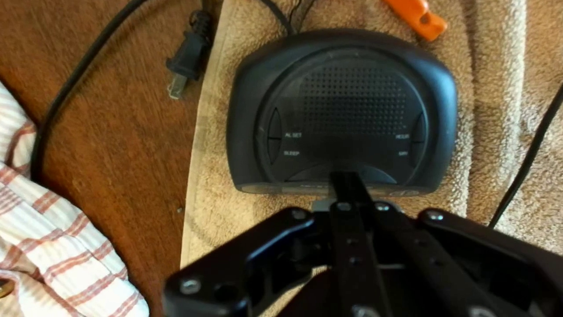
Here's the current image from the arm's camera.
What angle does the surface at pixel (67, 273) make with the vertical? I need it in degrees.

72 deg

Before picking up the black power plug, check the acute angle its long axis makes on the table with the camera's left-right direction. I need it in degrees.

61 deg

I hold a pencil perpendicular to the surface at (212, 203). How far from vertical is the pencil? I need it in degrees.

4 deg

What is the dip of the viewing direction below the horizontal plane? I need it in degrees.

71 deg

